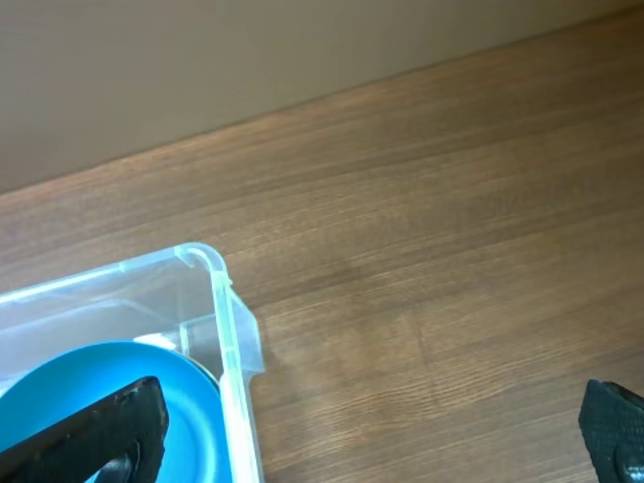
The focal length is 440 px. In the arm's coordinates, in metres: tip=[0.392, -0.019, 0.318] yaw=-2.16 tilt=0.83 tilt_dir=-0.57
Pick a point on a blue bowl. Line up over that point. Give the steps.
Blue bowl: pixel (94, 369)
Where the gripper would land: (391, 417)
Error right in the image ≈ -0.252 m
Error up in the image ≈ 0.034 m
Image right, in the arm's axes = (cos(yaw), sin(yaw)) = (cos(-2.16), sin(-2.16)) = (-0.556, -0.831)
Image up, in the arm's axes = (-sin(yaw), cos(yaw)) = (0.831, -0.556)
Move = error right × image right + error up × image up = -0.252 × (-0.556, -0.831) + 0.034 × (0.831, -0.556) = (0.168, 0.191) m
Target = tip + move = (0.392, -0.019) + (0.168, 0.191) = (0.560, 0.172) m
Distance to move = √(0.168² + 0.191²) = 0.254 m
Lined up to begin with (within 0.02 m)? 0.254 ≥ 0.02, so no
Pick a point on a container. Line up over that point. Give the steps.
Container: pixel (160, 301)
Where the gripper would land: (391, 417)
Error right in the image ≈ -0.198 m
Error up in the image ≈ 0.090 m
Image right, in the arm's axes = (cos(yaw), sin(yaw)) = (cos(-2.16), sin(-2.16)) = (-0.556, -0.831)
Image up, in the arm's axes = (-sin(yaw), cos(yaw)) = (0.831, -0.556)
Move = error right × image right + error up × image up = -0.198 × (-0.556, -0.831) + 0.090 × (0.831, -0.556) = (0.185, 0.114) m
Target = tip + move = (0.392, -0.019) + (0.185, 0.114) = (0.577, 0.095) m
Distance to move = √(0.185² + 0.114²) = 0.217 m
Lined up to begin with (within 0.02 m)? 0.217 ≥ 0.02, so no
